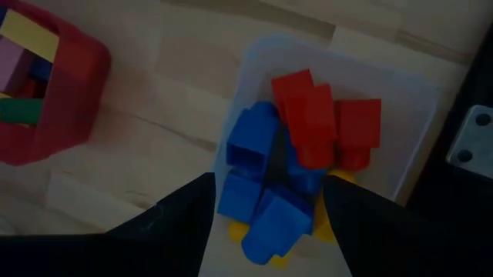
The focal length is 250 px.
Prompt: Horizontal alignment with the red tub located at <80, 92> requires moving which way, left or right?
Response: left

